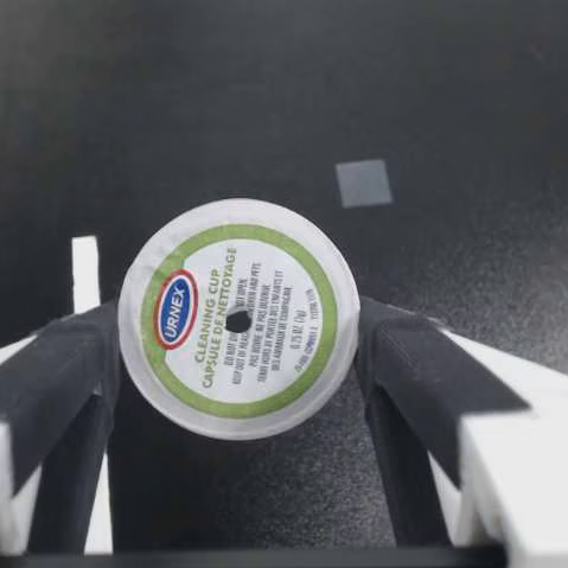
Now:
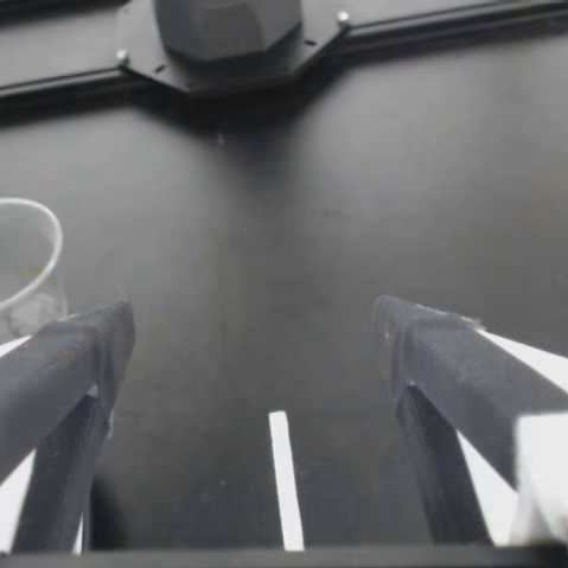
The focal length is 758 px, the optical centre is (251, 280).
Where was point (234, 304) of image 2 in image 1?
[35, 62]
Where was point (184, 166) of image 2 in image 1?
out of view
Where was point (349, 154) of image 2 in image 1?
out of view
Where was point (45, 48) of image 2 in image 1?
out of view
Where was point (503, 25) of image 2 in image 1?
out of view
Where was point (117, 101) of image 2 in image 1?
out of view
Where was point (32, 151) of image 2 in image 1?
out of view
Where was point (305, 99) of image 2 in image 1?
out of view
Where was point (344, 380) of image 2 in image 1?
[202, 200]
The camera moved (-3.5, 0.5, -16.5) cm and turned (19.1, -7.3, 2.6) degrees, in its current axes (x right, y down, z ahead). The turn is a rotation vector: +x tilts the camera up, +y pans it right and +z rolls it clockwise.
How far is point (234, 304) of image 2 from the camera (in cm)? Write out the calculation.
In image 1: (35, 62)
Lens distortion: small
With the camera's turn undone = (35, 62) rotated by (-19.1, 7.3, -2.6) degrees = (139, 330)
Shift in x = 139 - 234 = -95 px
Pixels from centre = 139 - 251 = -112 px
Depth = (focal length * move right - pixels from centre * move ahead) / shift = (758 * (-3.5) - (-112) * (-16.5)) / (-95) = (-2653 - 1848) / (-95) = -4501 / (-95) = 47.4 cm
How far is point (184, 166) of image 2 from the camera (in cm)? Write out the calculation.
In image 1: out of view, so can't triangulate
Depth ~ 55.9 cm
